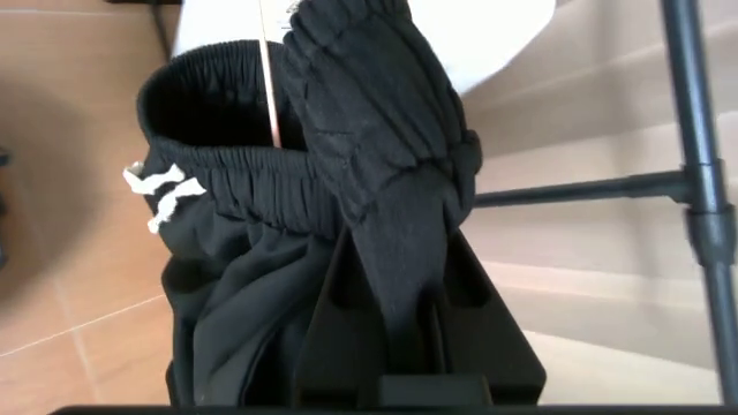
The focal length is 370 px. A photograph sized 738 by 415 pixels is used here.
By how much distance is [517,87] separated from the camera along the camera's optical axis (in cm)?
71.9

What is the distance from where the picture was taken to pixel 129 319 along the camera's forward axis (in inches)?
40.20

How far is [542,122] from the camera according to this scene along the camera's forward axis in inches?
26.20

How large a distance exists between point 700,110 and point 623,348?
0.526m

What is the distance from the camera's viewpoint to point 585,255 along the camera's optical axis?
0.670 meters

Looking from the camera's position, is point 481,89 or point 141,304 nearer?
point 481,89

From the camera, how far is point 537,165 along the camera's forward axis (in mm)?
668

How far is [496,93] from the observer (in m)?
0.755

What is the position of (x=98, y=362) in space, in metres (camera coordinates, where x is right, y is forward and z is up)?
(-0.712, 0.969, -0.413)

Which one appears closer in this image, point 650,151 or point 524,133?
point 650,151

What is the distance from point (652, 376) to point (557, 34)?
23.78 inches

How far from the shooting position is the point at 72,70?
38.00 inches

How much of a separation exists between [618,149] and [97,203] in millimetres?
1185

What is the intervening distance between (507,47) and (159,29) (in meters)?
1.046

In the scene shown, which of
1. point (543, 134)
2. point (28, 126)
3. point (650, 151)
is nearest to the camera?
point (650, 151)

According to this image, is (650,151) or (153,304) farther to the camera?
(153,304)

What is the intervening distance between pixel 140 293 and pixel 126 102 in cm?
54.1

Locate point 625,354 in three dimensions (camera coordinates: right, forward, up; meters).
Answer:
(0.458, 0.659, -0.265)

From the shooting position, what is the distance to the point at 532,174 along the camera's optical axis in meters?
0.684

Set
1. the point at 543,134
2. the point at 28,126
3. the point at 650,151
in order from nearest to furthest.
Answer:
the point at 650,151 < the point at 543,134 < the point at 28,126

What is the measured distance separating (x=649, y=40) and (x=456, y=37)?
274mm

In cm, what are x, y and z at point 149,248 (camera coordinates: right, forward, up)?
(-62.8, 106.0, -12.1)

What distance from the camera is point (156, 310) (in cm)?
106.4
